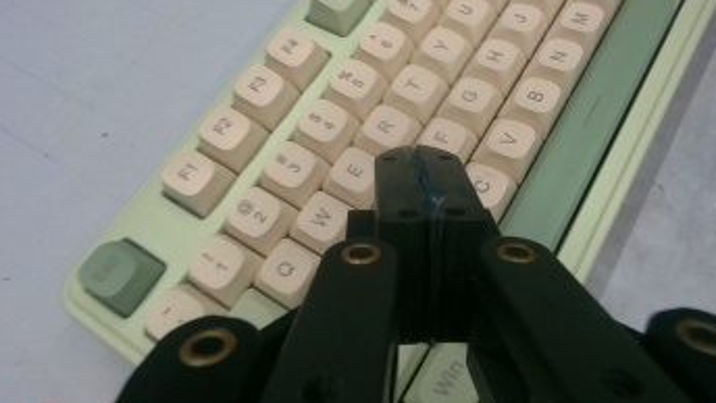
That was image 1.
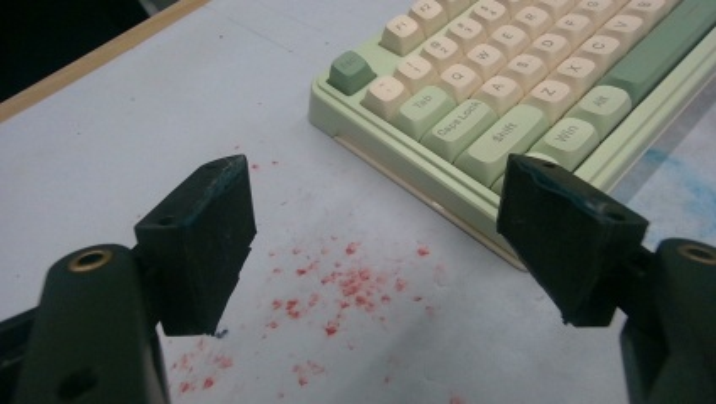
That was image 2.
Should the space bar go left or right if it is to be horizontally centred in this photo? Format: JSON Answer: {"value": "left"}
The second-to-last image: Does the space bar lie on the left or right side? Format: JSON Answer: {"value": "right"}
